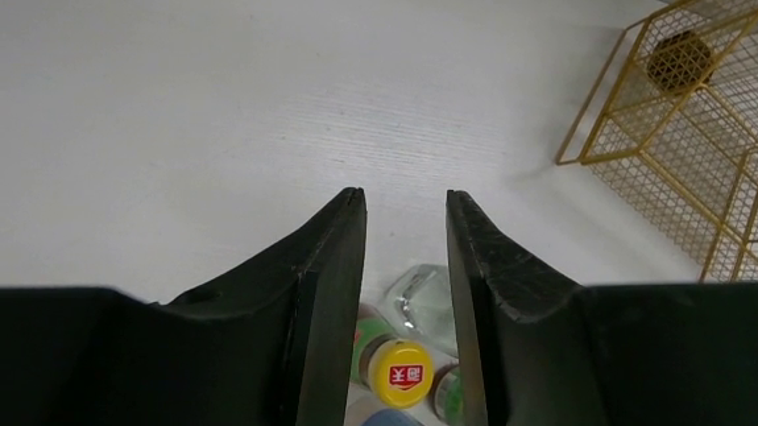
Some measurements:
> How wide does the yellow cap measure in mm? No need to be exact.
~33 mm
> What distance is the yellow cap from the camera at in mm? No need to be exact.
~261 mm
